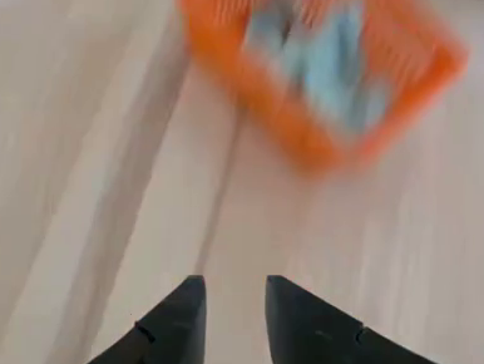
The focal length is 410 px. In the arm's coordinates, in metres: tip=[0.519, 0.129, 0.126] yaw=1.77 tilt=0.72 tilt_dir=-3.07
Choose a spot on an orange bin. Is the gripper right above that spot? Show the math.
Orange bin: at (415, 55)
Spot straight below the gripper: (188, 332)
Gap right in the picture ≈ 0.139 m
Gap up in the picture ≈ 0.166 m
Picture right, in the arm's axes = (cos(yaw), sin(yaw)) = (cos(1.77), sin(1.77)) = (-0.198, 0.980)
Picture up, in the arm's axes = (-sin(yaw), cos(yaw)) = (-0.980, -0.198)
Move = gap right × picture right + gap up × picture up = 0.139 × (-0.198, 0.980) + 0.166 × (-0.980, -0.198) = (-0.190, 0.103) m
New position = tip + move = (0.519, 0.129) + (-0.190, 0.103) = (0.329, 0.232) m
Length of the move = √((-0.190)² + 0.103²) = 0.216 m
Lined up (within 0.02 m)? 0.216 ≥ 0.02, so no
